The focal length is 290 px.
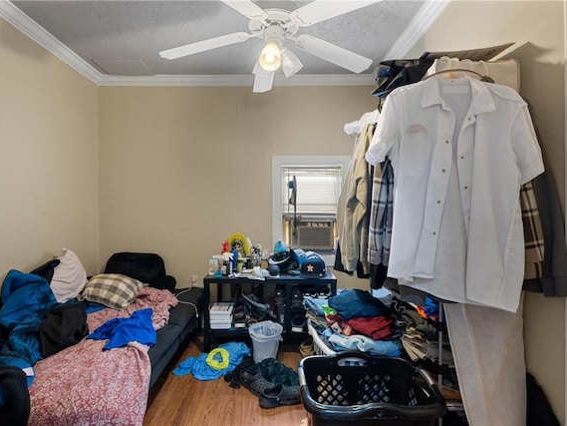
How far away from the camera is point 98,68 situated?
2.77 m

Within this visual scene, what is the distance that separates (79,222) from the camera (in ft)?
8.90

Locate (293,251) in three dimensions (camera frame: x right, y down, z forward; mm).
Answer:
(93, 369, 2742)

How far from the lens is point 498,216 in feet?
3.35

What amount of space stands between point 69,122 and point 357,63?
2532 millimetres

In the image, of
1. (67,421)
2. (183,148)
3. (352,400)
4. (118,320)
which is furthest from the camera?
(183,148)

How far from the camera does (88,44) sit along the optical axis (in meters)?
2.34

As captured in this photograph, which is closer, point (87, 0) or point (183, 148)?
point (87, 0)

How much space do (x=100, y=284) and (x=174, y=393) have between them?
1.06m

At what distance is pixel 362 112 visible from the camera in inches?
119

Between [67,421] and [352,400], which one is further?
[352,400]

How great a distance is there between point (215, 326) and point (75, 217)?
5.49ft

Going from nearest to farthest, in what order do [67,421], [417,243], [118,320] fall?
1. [417,243]
2. [67,421]
3. [118,320]

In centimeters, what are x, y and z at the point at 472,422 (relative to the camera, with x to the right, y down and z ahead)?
(71, 79, 111)

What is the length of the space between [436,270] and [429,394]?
2.03ft

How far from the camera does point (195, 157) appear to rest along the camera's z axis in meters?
3.00

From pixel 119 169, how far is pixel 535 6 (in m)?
3.31

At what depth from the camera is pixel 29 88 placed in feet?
6.94

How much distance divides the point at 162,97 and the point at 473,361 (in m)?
3.25

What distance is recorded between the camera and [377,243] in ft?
4.07

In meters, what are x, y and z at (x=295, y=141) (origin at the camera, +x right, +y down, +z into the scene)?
(0.12, -0.75, 3.02)

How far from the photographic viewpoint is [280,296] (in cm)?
264

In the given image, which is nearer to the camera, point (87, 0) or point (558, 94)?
point (558, 94)
